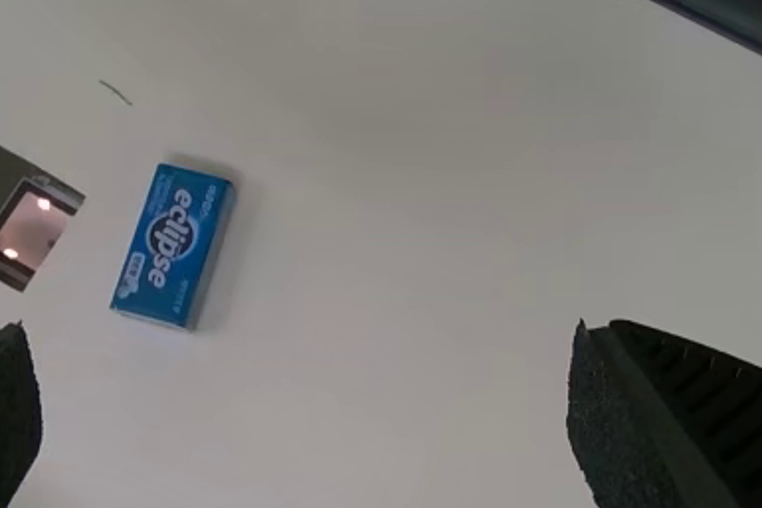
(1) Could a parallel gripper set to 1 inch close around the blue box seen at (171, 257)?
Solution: No
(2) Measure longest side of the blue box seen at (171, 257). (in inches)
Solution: 3.0 inches
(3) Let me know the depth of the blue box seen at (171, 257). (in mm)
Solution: 372 millimetres
